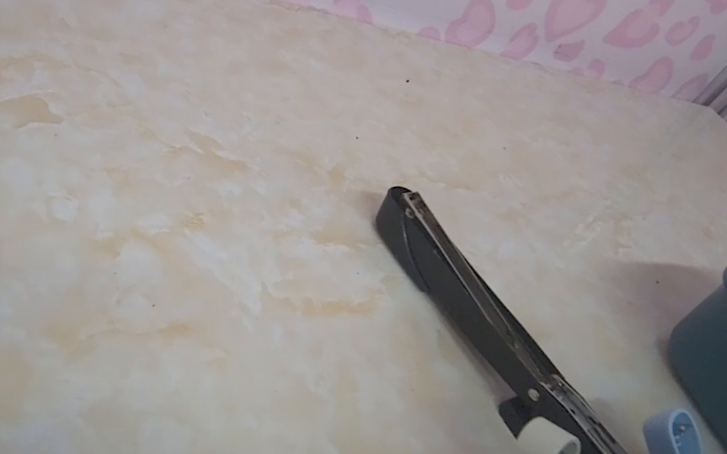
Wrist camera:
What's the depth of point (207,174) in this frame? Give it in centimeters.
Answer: 35.5 centimeters.
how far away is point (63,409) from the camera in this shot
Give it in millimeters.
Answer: 221 millimeters.
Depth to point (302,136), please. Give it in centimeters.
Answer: 42.8 centimeters.
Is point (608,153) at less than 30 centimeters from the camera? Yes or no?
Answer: No.
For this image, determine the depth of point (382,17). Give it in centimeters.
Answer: 65.7 centimeters.
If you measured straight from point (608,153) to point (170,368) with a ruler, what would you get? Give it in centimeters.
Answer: 52.0 centimeters.
